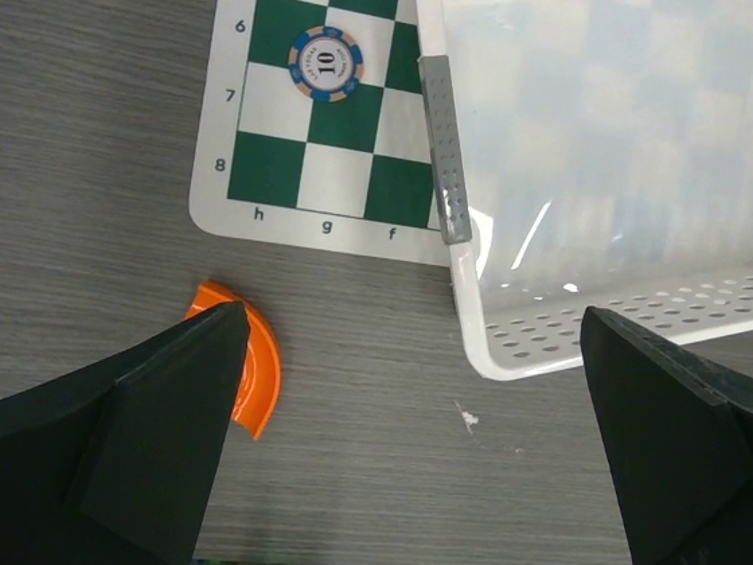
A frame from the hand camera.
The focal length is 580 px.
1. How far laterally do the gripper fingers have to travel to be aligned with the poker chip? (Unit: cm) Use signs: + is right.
-4.9
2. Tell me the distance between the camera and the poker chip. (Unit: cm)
31.4
